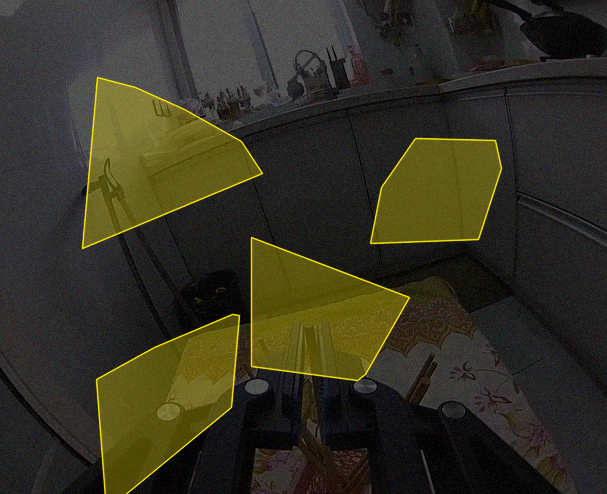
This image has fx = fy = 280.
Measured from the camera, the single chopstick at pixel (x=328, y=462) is 22.2 cm away.
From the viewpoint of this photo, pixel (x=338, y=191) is 104.9 cm away.
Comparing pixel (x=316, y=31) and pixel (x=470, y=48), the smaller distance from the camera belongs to pixel (x=470, y=48).
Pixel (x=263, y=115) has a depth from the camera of 145.1 cm.
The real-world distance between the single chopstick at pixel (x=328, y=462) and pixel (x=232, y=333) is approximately 43.7 cm.
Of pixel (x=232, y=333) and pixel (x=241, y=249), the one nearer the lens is pixel (x=232, y=333).
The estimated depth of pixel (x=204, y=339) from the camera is 62.2 cm.
